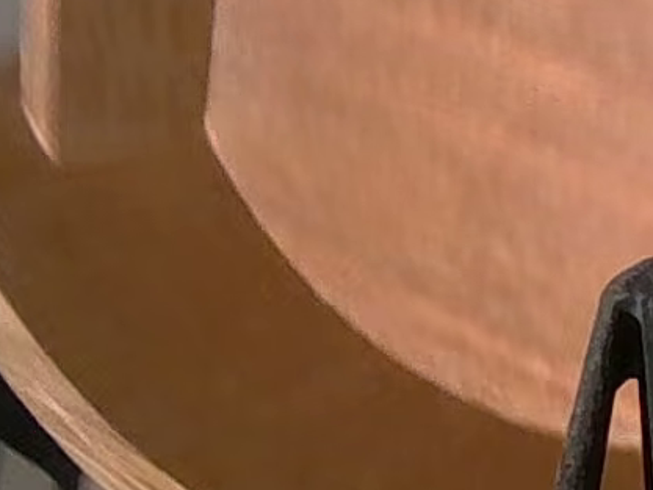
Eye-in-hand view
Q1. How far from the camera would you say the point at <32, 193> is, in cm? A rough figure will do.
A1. The point at <32, 193> sits 35 cm from the camera.

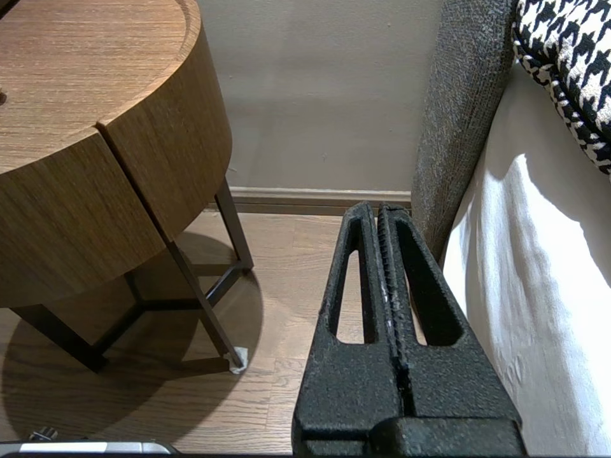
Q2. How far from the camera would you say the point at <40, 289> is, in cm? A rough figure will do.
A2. The point at <40, 289> sits 37 cm from the camera.

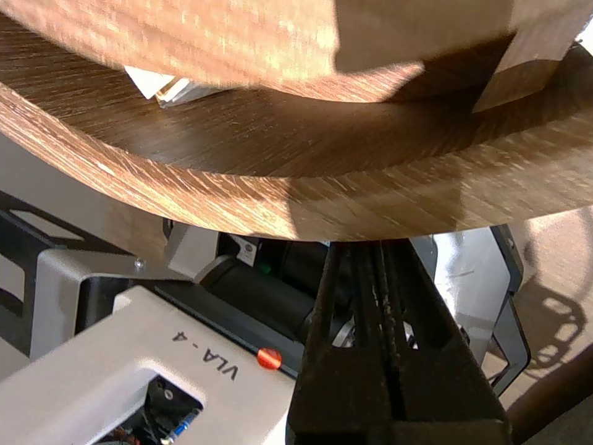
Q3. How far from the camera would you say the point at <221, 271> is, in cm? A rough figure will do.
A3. The point at <221, 271> sits 49 cm from the camera.

